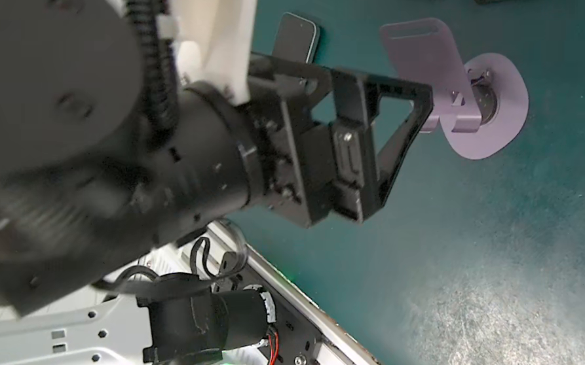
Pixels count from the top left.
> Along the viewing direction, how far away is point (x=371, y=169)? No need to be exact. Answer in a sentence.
It's 20 centimeters away.
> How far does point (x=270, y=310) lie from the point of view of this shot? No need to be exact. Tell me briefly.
Roughly 54 centimeters from the viewpoint.
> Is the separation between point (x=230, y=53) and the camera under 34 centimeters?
yes
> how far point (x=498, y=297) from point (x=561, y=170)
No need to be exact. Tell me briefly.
11 centimeters
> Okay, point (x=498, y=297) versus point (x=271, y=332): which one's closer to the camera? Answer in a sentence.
Point (x=498, y=297) is closer to the camera.
